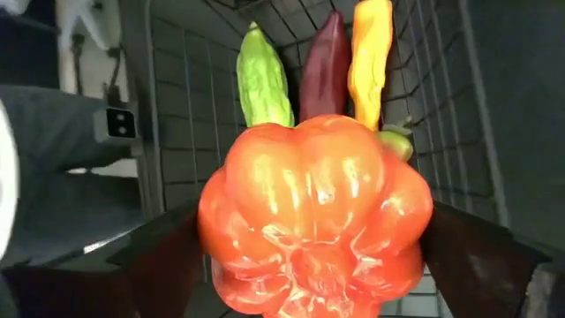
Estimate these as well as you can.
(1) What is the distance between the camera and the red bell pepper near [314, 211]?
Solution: 79 millimetres
